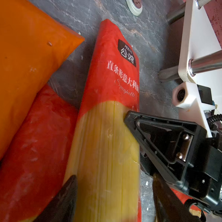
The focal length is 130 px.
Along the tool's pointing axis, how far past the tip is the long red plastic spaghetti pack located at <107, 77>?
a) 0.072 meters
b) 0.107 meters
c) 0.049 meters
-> a
